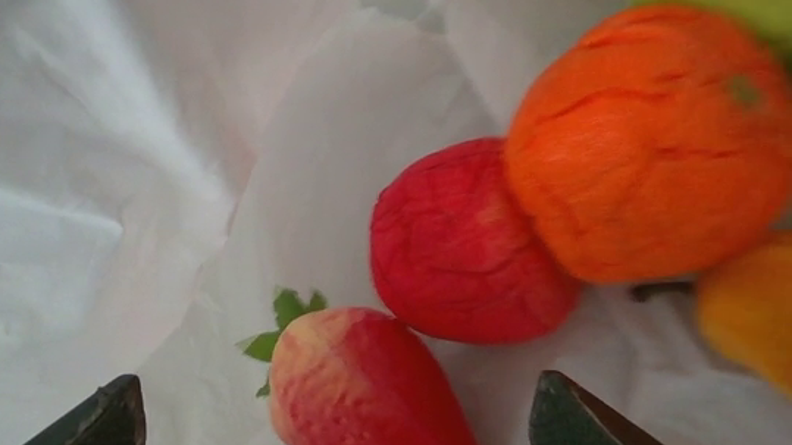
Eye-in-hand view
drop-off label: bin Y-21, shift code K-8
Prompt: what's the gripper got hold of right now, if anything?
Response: nothing yet

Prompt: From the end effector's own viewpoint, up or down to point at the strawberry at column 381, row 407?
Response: down

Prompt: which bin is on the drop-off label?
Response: The drop-off label says bin Y-21.

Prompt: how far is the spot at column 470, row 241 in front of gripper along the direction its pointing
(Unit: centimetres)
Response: 5.7 centimetres

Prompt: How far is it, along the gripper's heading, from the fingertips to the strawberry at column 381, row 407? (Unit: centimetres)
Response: 4.4 centimetres

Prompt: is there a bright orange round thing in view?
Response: yes, there is

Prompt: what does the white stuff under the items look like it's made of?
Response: thin crinkled paper or plastic sheet

